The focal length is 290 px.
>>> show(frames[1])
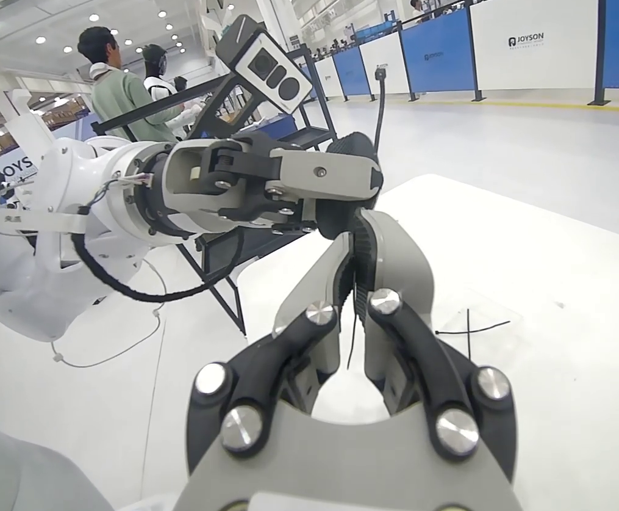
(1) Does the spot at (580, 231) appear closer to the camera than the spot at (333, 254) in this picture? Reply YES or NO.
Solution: NO.
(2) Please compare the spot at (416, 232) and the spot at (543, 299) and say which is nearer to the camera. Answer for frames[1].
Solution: The spot at (543, 299).
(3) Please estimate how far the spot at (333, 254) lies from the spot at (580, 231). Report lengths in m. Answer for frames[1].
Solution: About 0.533m.
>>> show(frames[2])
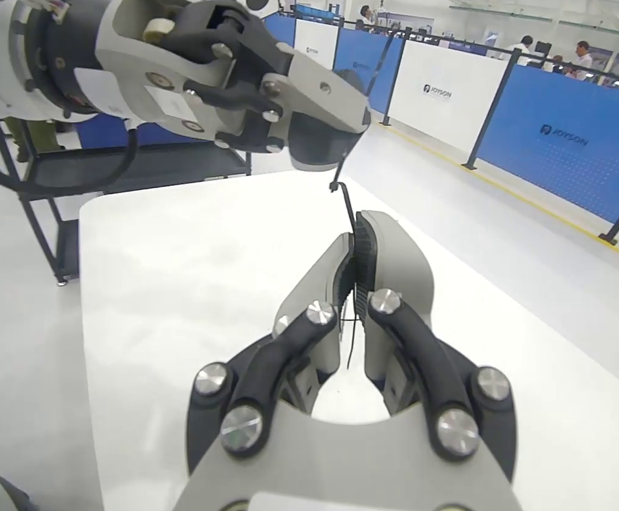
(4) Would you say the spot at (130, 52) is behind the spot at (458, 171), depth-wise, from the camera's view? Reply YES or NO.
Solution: NO.
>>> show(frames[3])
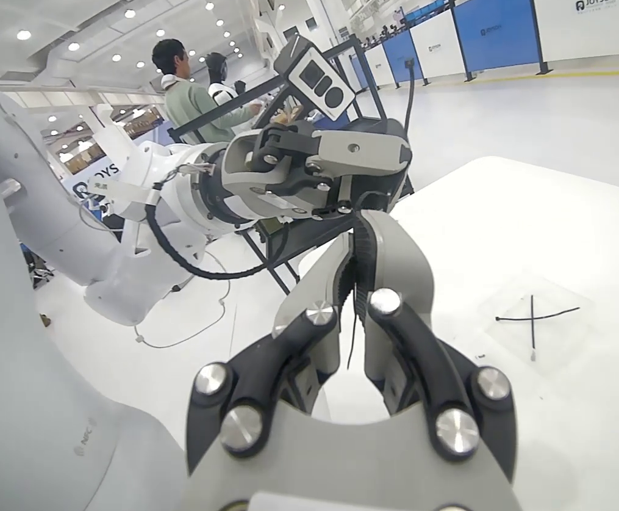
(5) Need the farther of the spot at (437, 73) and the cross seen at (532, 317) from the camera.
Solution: The spot at (437, 73).
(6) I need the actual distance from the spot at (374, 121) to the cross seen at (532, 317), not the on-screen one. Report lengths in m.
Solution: About 1.204m.
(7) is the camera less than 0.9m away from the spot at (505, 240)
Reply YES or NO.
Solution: YES.
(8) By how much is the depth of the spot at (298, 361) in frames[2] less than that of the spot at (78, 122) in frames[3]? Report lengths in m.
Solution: 5.724m.
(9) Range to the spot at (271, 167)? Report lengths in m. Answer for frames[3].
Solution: About 0.173m.
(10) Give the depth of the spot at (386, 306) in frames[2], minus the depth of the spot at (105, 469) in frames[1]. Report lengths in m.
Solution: -1.293m.
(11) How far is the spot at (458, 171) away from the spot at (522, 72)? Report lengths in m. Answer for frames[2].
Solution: About 0.979m.
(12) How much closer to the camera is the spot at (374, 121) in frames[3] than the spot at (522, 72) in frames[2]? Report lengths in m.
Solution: 0.812m.
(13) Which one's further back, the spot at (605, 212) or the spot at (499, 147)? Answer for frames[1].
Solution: The spot at (499, 147).
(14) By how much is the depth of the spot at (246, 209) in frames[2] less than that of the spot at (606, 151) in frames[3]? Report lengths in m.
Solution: 0.755m.
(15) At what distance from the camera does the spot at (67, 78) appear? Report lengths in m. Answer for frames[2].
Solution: About 0.140m.
